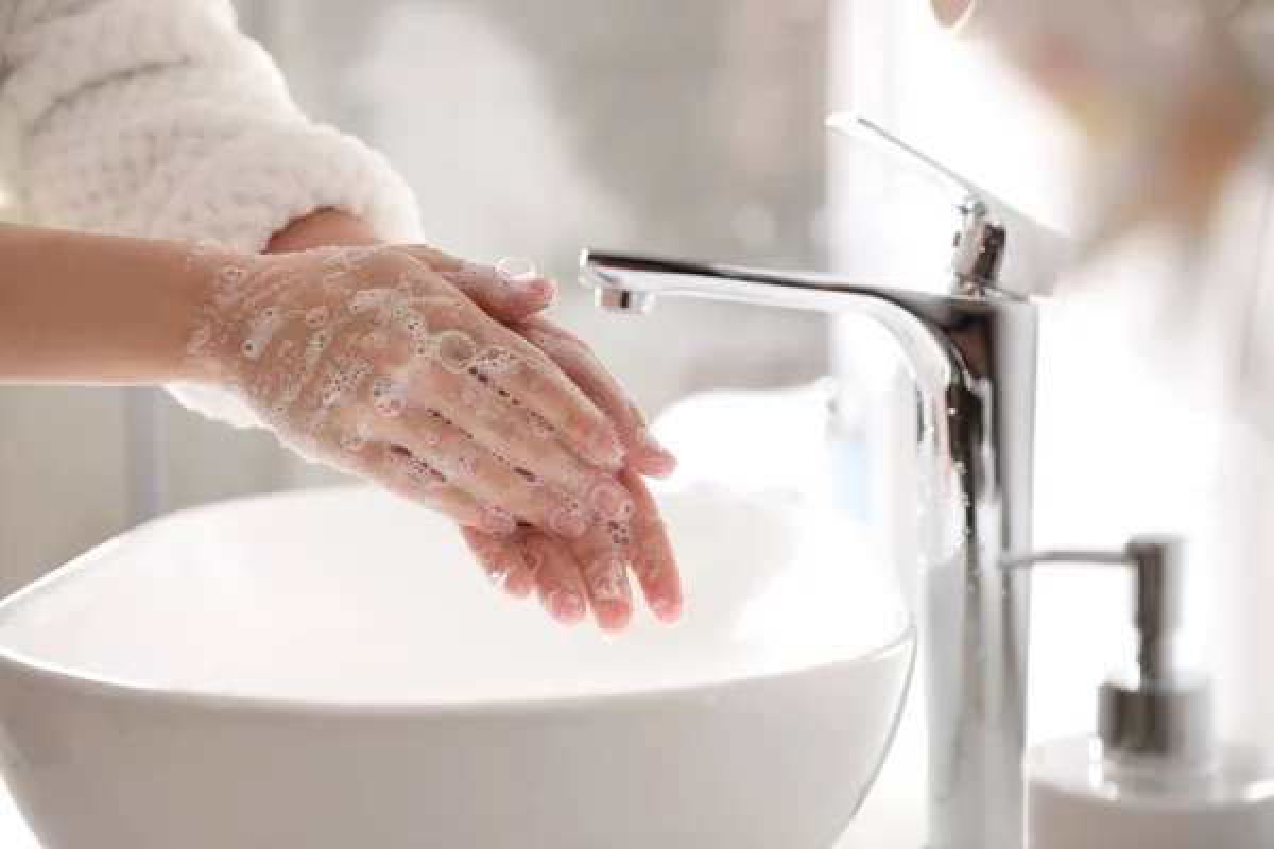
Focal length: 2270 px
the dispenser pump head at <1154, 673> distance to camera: 31.0 in.
